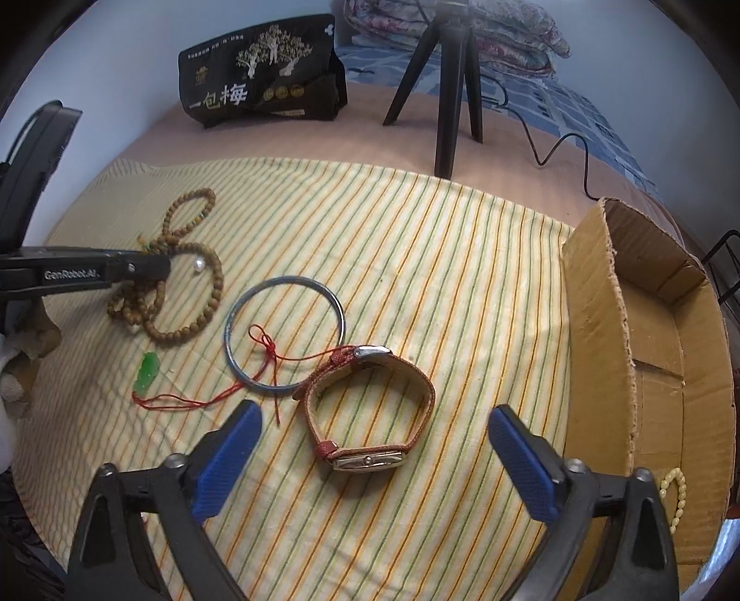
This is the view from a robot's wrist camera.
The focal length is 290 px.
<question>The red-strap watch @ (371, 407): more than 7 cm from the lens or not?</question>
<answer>yes</answer>
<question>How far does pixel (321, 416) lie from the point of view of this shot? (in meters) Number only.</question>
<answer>0.135</answer>
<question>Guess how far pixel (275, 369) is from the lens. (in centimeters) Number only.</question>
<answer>14.4</answer>
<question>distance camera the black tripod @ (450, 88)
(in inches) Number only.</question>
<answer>6.9</answer>
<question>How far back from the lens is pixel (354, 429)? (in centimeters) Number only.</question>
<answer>13.2</answer>
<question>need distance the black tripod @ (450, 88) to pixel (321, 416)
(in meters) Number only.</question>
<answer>0.265</answer>
